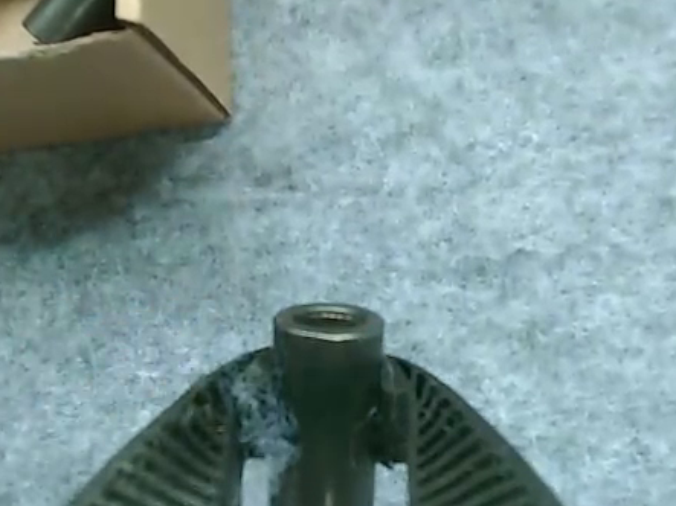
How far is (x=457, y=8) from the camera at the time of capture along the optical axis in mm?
168

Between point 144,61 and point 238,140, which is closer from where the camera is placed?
point 144,61

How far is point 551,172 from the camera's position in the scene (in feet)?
0.51

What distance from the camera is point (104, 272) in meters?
0.18

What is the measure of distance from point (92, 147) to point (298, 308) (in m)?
0.10

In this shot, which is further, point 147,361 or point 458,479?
point 147,361

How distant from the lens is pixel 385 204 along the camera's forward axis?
16.4 cm

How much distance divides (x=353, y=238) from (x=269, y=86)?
0.151ft

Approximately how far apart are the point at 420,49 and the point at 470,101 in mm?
19

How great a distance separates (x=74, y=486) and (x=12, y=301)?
1.95 inches

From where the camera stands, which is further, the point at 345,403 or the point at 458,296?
the point at 458,296

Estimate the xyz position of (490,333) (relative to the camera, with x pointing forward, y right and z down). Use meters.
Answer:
(0.153, 0.034, 0.018)

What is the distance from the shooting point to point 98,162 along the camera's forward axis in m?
0.18

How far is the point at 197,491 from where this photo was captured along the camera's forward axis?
91mm

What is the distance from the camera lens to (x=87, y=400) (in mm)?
172

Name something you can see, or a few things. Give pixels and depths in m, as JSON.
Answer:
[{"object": "sleeve", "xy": [322, 459], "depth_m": 0.108}]

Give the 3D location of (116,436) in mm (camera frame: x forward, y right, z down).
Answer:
(169, -53, 44)

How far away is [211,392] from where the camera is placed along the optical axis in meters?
0.11
